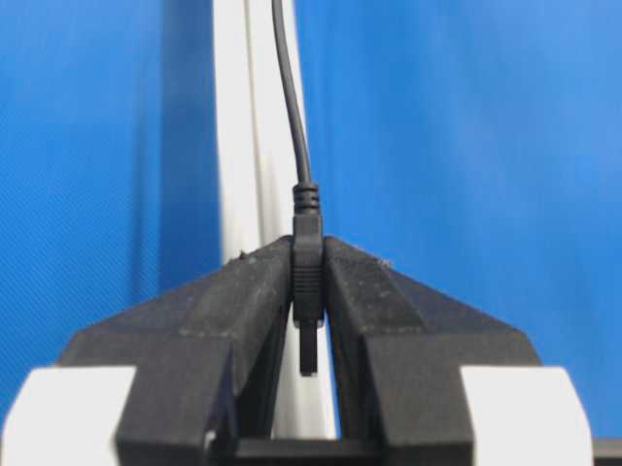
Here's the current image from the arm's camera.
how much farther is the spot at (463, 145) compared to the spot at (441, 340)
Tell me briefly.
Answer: Just about 185 mm.
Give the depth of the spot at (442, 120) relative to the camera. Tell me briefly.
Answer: Estimated at 262 mm.
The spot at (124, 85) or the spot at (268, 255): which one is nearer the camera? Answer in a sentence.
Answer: The closer one is the spot at (268, 255).
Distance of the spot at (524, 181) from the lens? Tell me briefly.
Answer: Around 255 mm.
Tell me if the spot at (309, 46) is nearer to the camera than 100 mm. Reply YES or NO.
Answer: NO
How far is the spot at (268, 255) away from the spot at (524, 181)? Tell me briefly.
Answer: ~162 mm
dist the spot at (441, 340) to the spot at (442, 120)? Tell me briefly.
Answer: Roughly 202 mm.
